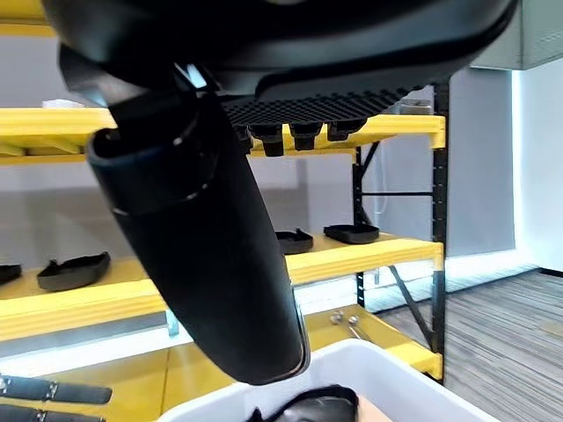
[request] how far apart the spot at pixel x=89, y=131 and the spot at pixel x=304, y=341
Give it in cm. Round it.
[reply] 59 centimeters
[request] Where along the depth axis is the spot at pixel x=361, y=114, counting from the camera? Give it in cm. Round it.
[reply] 9 centimeters
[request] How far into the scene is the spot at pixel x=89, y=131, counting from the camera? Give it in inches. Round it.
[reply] 20 inches
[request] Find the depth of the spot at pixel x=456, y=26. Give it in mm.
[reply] 41 millimeters
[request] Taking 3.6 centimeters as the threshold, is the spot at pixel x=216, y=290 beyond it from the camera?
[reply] yep
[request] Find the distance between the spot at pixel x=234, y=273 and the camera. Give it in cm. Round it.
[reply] 6 centimeters
